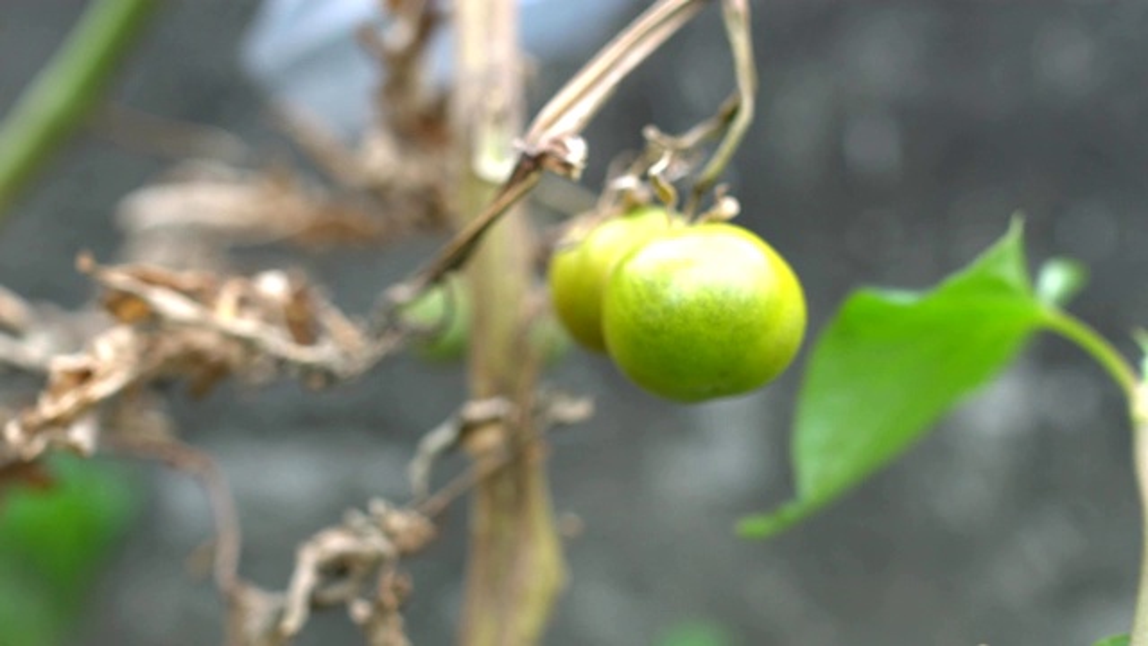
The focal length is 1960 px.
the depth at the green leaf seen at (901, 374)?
14.5 inches
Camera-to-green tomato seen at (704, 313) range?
11.7 inches
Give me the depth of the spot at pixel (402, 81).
17.4 inches
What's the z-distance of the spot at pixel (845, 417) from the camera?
14.5 inches
